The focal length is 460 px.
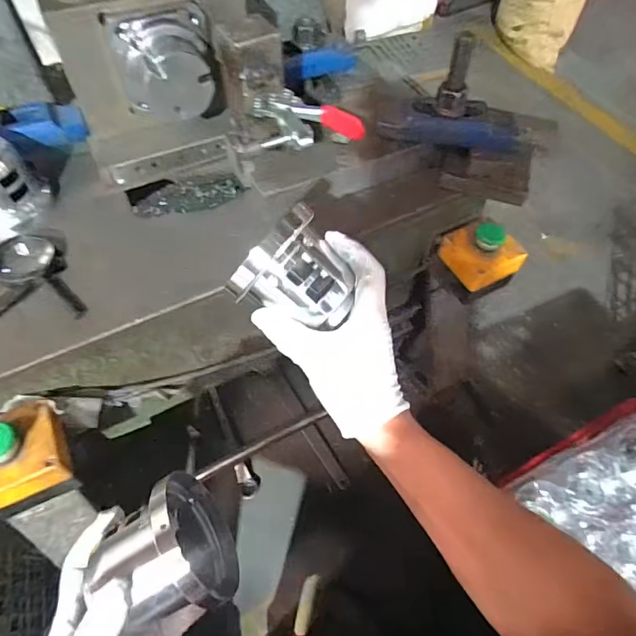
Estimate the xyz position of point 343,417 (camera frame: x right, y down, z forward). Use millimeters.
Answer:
(18, 73, 334)

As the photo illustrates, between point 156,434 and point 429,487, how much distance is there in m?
0.941

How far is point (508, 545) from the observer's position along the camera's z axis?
0.305 metres

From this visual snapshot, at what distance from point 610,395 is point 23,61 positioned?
1511 mm

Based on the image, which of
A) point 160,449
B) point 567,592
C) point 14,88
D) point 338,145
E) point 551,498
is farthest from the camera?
point 160,449

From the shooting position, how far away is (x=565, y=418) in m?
1.332

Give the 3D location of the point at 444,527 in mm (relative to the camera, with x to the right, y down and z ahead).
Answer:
(90, 148, 323)

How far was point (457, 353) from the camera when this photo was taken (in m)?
0.988

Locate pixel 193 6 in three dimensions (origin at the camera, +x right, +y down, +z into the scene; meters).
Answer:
(-0.130, -0.326, 0.477)

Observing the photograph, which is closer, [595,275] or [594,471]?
[594,471]

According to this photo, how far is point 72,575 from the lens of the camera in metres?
0.323

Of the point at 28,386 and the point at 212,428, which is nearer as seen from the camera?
the point at 28,386

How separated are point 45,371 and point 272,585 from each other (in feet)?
2.682

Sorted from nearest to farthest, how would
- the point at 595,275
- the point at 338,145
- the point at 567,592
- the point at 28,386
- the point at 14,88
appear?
the point at 567,592 → the point at 28,386 → the point at 338,145 → the point at 14,88 → the point at 595,275

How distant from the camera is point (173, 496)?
0.352 m

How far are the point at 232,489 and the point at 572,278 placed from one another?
4.358 feet

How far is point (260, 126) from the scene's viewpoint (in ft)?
1.610

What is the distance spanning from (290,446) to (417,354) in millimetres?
396

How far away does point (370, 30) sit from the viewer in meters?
2.180

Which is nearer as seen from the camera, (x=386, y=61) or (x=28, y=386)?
(x=28, y=386)

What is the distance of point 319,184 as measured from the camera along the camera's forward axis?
0.497 m

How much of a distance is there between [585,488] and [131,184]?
2.730 feet

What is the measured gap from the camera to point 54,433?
1.378 ft
